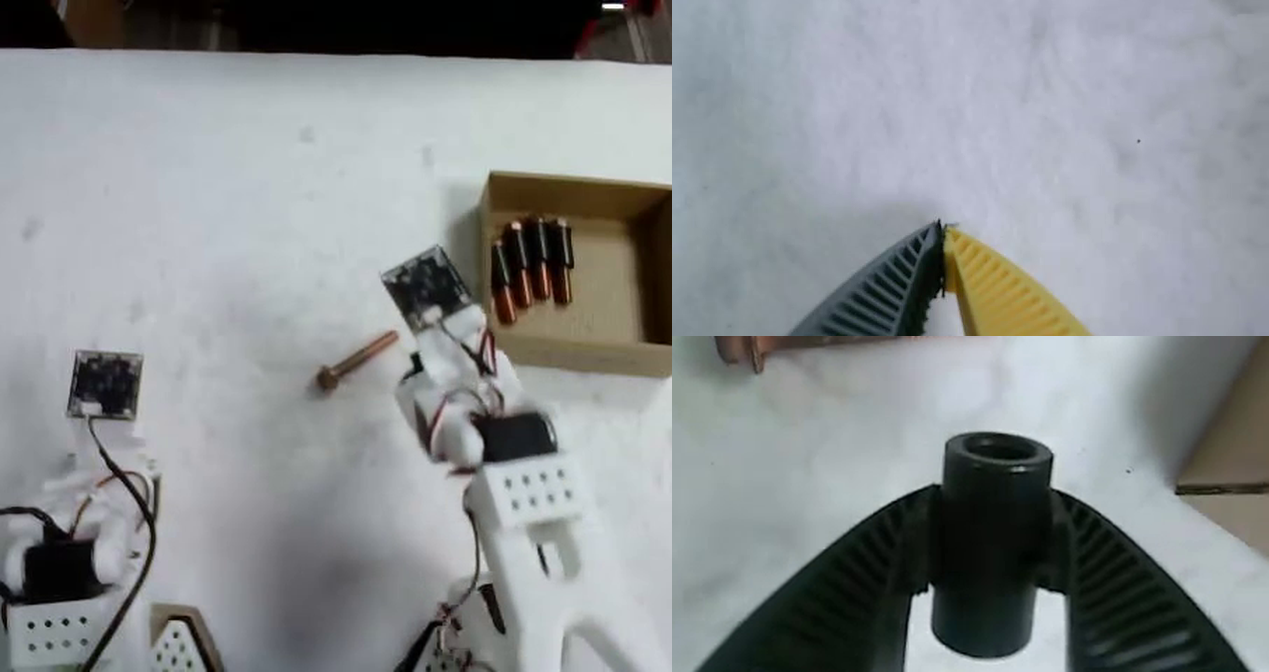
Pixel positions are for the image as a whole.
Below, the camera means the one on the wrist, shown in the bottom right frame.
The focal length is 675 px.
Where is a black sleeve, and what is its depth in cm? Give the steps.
Location: (990, 542)
Endpoints: (998, 432), (998, 658)
Span in pixels = 658 − 432 = 226 px
Real span ≈ 4.1 cm
Depth = focal length × real span ÷ span in pixels = 675 × 4.1 ÷ 226 = 12.2 cm
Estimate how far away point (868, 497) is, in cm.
17.3
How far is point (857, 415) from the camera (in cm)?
17.5
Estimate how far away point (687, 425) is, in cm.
16.8
